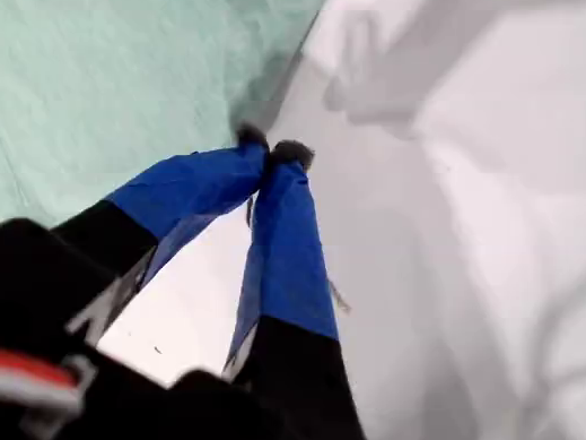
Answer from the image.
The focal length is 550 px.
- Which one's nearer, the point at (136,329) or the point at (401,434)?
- the point at (401,434)
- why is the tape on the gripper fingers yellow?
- it's not yellow, the wrapping on the fingers is blue.
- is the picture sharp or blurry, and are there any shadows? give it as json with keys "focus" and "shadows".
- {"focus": "blurry", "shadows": true}
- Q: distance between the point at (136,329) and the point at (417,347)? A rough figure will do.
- 17 cm
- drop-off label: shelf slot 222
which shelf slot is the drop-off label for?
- it's for shelf slot 222.
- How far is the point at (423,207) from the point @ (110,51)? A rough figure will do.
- 17 cm
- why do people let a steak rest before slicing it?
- resting helps the meat hold on to its juices so less runs out when you cut it.
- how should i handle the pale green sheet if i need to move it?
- pinch it gently near an edge and lift slowly, since it looks thin and could crease or tear.
